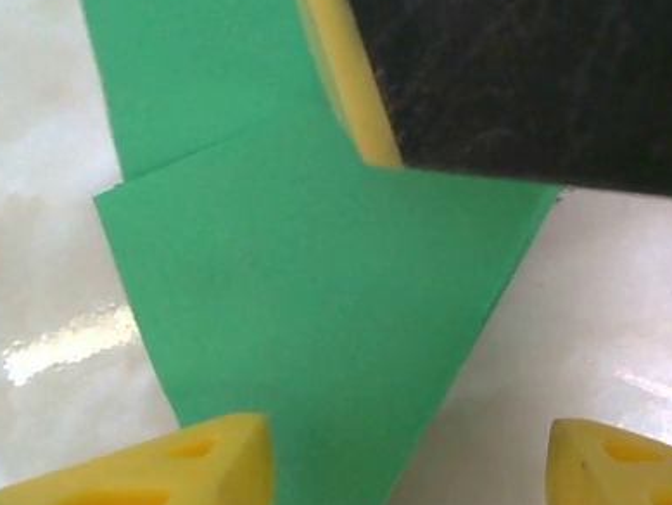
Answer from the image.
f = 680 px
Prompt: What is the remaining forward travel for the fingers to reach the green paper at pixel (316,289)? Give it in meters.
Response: 0.027 meters

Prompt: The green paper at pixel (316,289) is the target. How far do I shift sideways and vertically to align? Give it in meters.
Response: 0.016 meters to the left / 0.008 meters up

